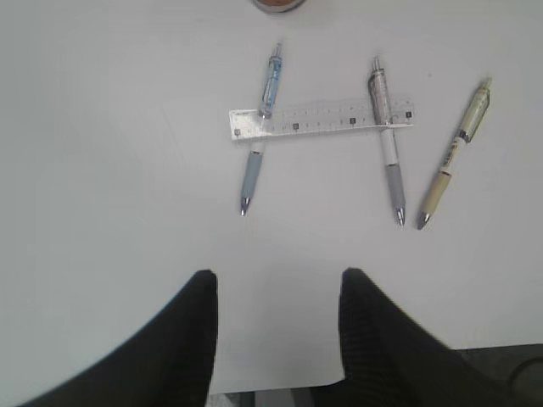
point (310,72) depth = 36.6 centimeters
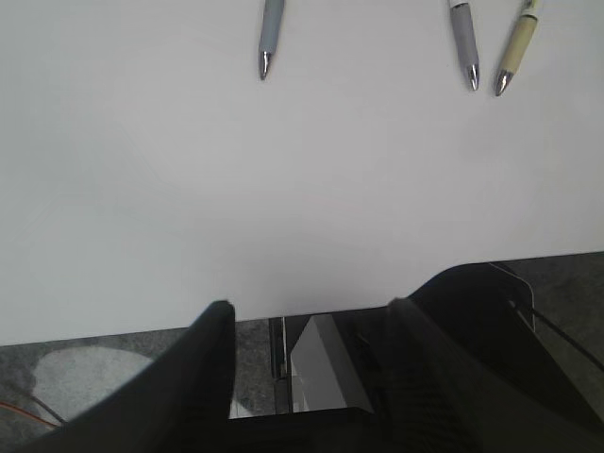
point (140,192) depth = 30.3 centimeters
